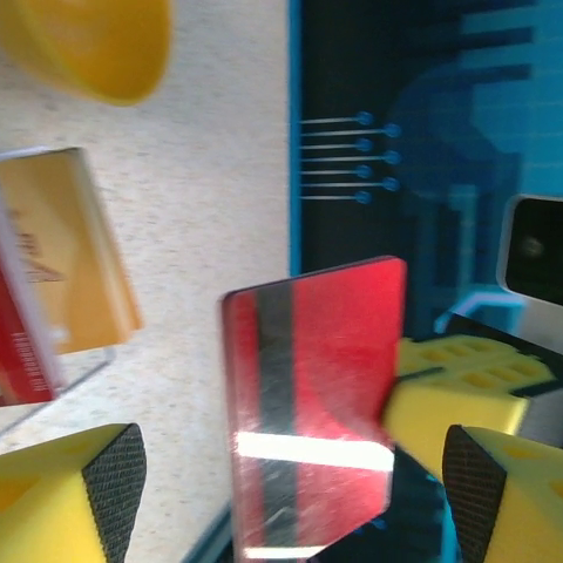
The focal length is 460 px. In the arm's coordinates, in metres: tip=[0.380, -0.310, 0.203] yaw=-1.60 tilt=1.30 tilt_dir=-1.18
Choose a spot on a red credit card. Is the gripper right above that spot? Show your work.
Red credit card: at (312, 339)
Where the gripper would land: left of the image
Offset right in the image ≈ 0.021 m
Offset up in the image ≈ 0.019 m
Image right, in the arm's axes = (cos(yaw), sin(yaw)) = (cos(-1.60), sin(-1.60)) = (-0.029, -1.000)
Image up, in the arm's axes = (-sin(yaw), cos(yaw)) = (1.000, -0.029)
Move = offset right * image right + offset up * image up = 0.021 * (-0.029, -1.000) + 0.019 * (1.000, -0.029) = (0.018, -0.022) m
Target = tip + move = (0.380, -0.310) + (0.018, -0.022) = (0.398, -0.332) m
Length of the move = sqrt(0.018^2 + (-0.022)^2) = 0.028 m
Lined up (within 0.02 m)? 0.028 >= 0.02, so no
